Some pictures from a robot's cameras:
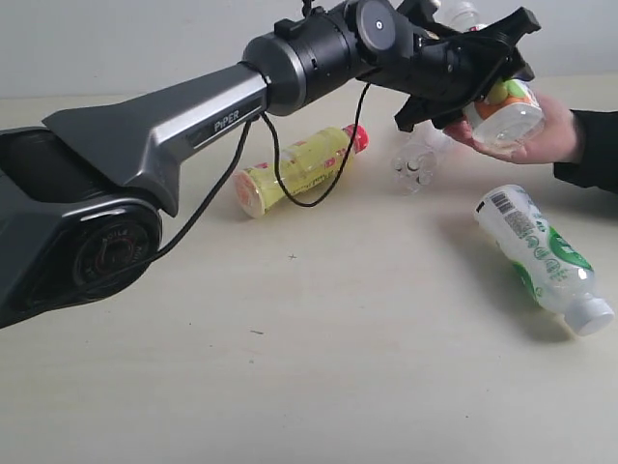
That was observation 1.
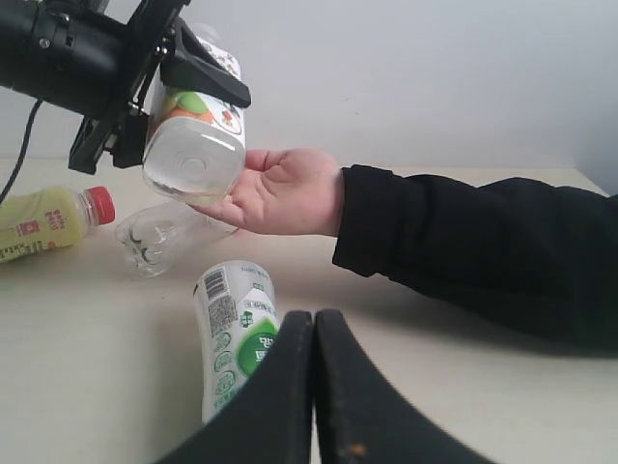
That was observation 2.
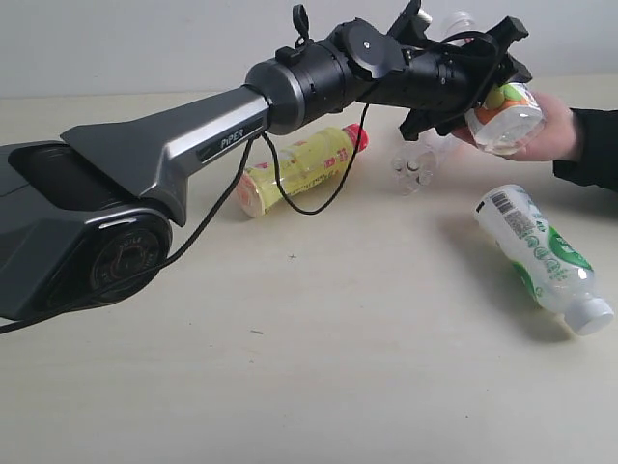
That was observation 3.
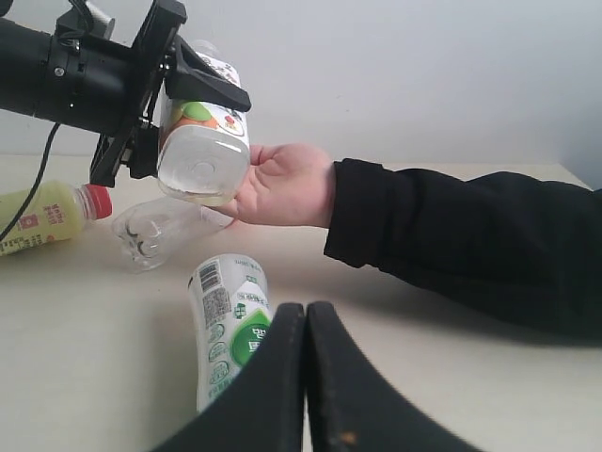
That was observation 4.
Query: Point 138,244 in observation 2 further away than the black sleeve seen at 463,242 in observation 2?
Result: Yes.
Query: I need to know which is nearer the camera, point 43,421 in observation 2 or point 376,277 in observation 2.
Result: Point 43,421 in observation 2.
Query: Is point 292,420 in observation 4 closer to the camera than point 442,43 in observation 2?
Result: Yes.
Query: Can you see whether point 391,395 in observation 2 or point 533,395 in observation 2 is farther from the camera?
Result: Point 533,395 in observation 2.
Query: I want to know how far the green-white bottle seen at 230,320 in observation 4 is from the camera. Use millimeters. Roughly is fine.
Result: 310 mm.
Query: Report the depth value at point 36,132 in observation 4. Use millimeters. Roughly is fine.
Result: 670 mm.
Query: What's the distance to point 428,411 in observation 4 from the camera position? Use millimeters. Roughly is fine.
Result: 329 mm.
